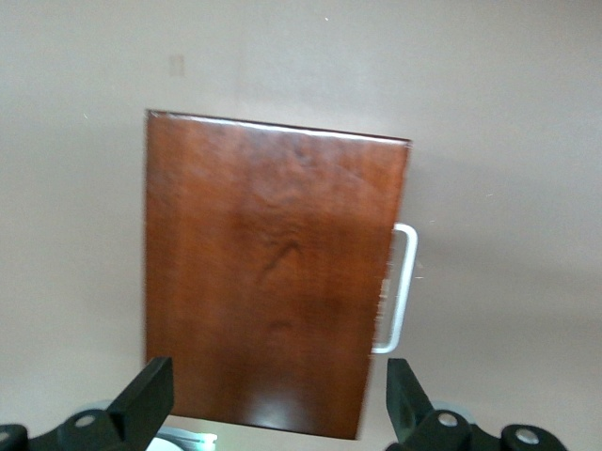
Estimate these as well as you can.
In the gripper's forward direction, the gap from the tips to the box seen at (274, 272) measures 8 inches.
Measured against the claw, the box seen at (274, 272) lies left.
